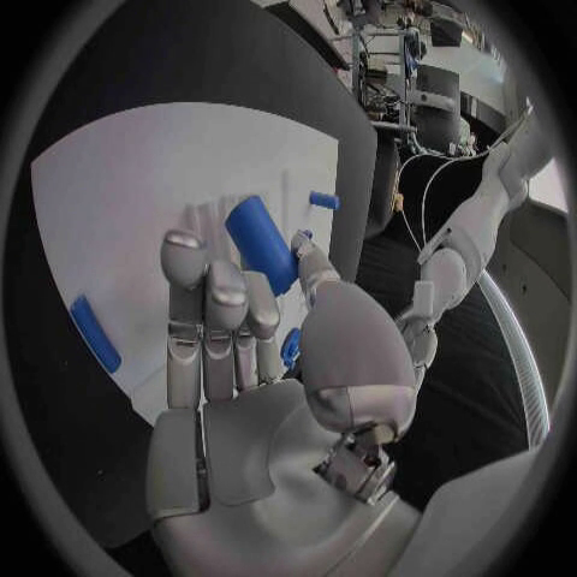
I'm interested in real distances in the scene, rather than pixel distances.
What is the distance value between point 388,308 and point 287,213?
131.4 centimetres

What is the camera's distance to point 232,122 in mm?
108

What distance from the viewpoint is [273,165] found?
15.8 centimetres

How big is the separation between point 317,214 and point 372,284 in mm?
1347

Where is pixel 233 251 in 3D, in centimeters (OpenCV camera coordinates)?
(-4.9, -2.8, 15.1)

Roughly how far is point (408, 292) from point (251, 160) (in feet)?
5.63

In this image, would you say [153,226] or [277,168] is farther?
[277,168]

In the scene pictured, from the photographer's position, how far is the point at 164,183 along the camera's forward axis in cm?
8.8

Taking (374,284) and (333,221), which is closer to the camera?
(333,221)

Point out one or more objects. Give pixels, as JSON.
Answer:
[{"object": "board", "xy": [132, 180]}, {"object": "cylinder", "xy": [261, 244]}]

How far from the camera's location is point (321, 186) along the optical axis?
0.24 m

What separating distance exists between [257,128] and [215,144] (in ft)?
0.16

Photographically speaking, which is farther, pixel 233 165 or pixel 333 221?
pixel 333 221

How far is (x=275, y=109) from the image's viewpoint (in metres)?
0.14

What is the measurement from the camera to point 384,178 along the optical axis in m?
1.02

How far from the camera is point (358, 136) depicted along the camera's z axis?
316 millimetres

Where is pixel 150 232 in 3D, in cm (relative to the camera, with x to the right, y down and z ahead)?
(-9.7, -3.2, 9.2)

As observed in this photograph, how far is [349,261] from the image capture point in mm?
538
